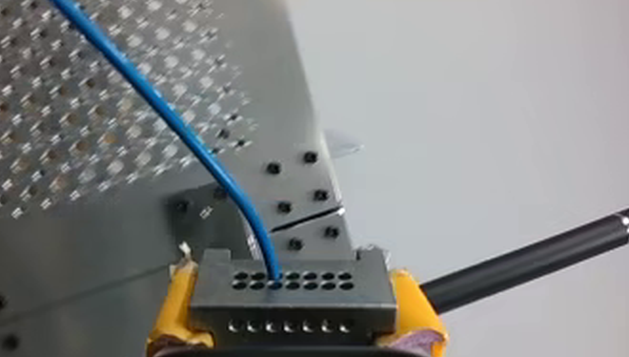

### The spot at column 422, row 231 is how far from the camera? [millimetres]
497

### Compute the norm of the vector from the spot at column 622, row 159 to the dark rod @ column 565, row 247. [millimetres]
97

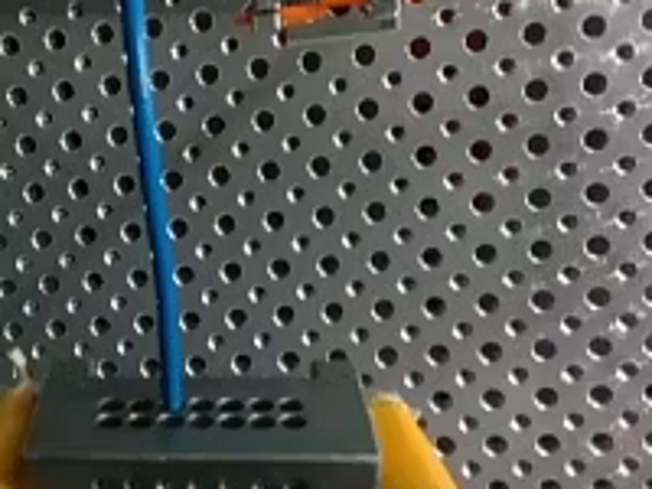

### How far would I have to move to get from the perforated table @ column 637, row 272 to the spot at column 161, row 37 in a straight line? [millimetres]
202

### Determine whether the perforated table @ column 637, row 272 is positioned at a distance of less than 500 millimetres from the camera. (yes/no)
yes

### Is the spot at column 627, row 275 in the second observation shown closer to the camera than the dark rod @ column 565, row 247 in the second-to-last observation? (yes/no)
yes

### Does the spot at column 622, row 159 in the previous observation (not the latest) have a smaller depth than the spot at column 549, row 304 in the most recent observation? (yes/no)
no

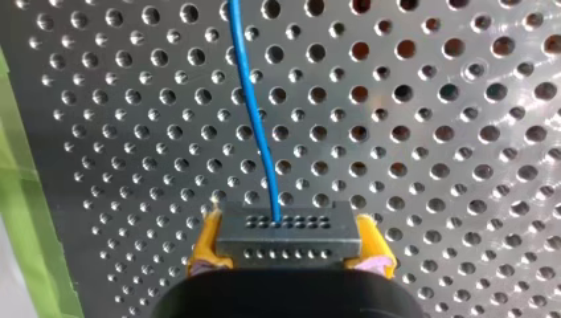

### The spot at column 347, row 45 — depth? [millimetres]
184

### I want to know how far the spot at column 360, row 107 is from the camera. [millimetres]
196

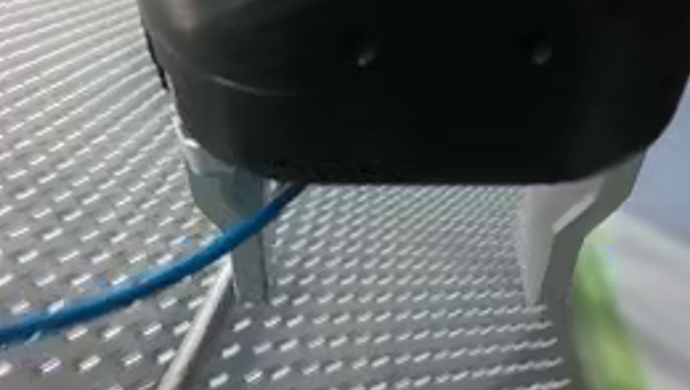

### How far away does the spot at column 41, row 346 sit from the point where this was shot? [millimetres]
249

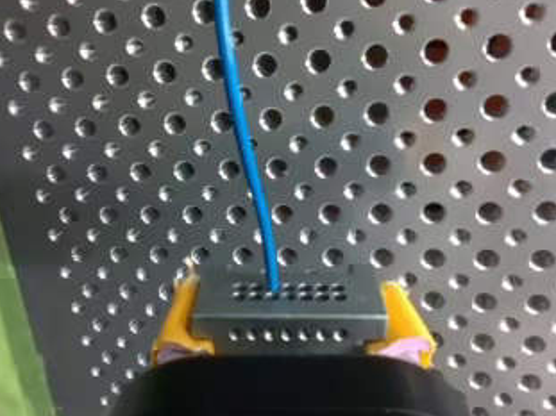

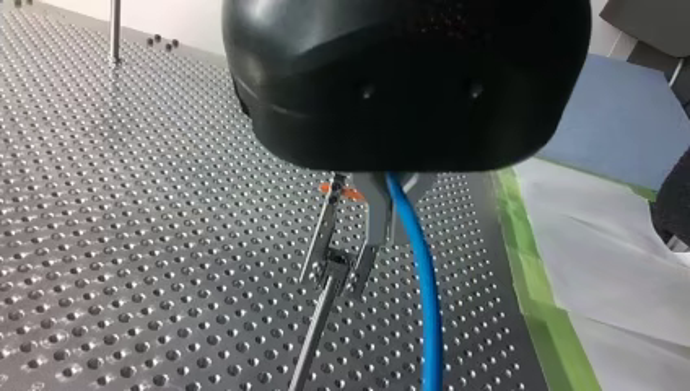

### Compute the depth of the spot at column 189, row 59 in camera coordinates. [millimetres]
780

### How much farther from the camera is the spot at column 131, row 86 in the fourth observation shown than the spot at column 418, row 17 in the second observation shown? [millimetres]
112

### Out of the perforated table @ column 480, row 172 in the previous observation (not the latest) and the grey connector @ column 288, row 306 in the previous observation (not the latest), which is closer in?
grey connector

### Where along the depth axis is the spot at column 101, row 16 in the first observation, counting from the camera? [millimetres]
400

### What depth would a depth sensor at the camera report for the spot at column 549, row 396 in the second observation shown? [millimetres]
409

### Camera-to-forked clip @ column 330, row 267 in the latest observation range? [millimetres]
243

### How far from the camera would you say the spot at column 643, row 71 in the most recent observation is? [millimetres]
1221

